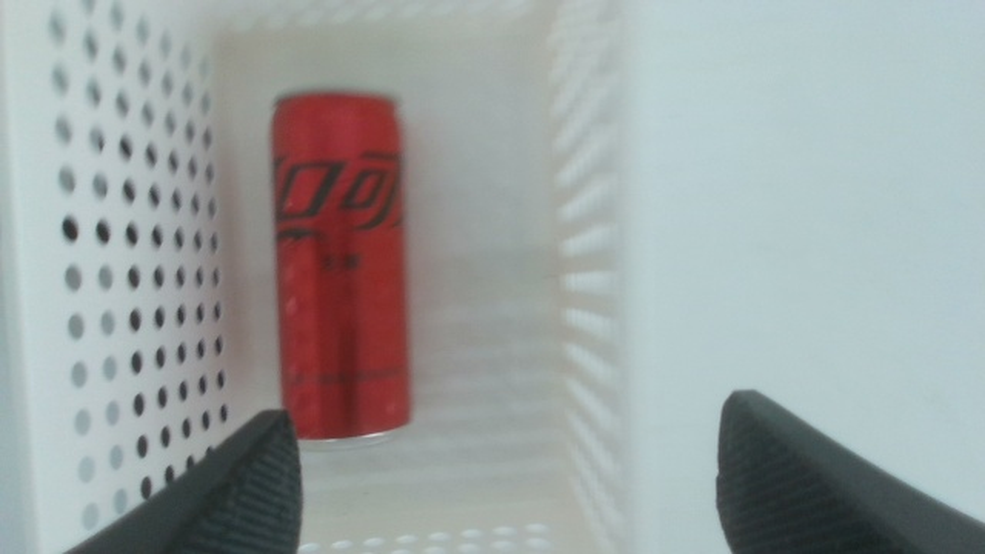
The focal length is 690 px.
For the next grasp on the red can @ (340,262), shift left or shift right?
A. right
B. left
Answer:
B.
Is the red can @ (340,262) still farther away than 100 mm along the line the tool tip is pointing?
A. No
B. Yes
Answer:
B.
